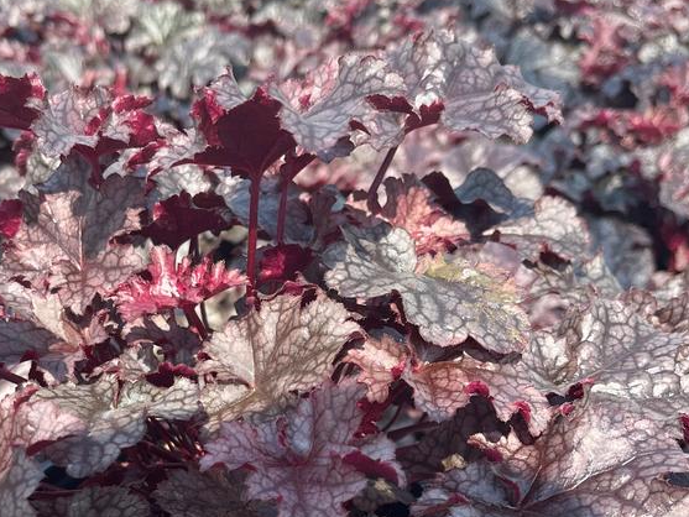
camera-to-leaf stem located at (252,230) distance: 54 centimetres.
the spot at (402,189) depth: 57 centimetres.
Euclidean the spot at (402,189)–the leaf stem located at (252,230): 7 centimetres.
